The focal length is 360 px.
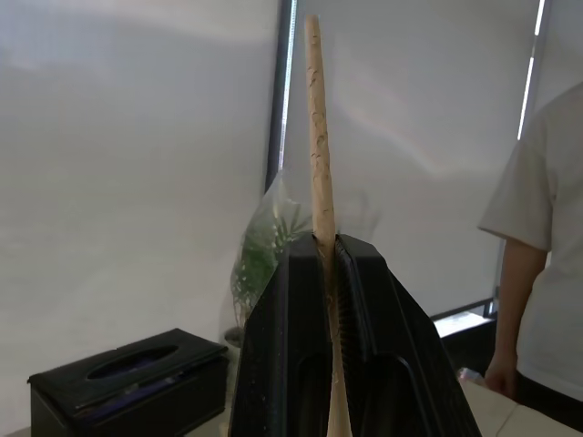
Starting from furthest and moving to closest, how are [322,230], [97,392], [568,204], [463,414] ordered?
[568,204] > [97,392] > [322,230] > [463,414]

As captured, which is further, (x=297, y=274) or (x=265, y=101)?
(x=265, y=101)

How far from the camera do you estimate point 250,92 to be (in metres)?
0.829

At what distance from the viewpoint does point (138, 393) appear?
404 millimetres

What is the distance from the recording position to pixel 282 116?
34.79 inches

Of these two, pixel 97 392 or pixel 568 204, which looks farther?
pixel 568 204

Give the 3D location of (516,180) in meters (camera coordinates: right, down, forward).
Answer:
(0.517, -0.091, 0.823)

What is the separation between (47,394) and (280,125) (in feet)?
2.277

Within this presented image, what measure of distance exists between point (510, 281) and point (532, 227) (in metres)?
0.142

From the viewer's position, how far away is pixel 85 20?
60.7 centimetres

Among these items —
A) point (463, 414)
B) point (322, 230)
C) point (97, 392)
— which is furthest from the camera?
point (97, 392)

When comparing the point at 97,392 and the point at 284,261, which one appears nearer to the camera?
the point at 284,261

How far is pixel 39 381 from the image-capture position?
1.356 feet

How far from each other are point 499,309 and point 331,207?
0.962m

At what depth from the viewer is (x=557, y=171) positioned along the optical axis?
0.751 meters

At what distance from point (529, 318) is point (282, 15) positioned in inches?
35.58

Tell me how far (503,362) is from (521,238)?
301mm

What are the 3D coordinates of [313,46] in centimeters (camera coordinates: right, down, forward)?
(0.7, -5.4, 11.1)

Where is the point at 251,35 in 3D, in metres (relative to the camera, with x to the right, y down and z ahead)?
(-0.090, -0.419, 0.808)

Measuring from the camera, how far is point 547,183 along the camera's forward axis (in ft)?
2.570

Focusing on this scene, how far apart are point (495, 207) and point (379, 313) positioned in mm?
931

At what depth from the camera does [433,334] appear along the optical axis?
0.064m

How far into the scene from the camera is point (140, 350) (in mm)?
486
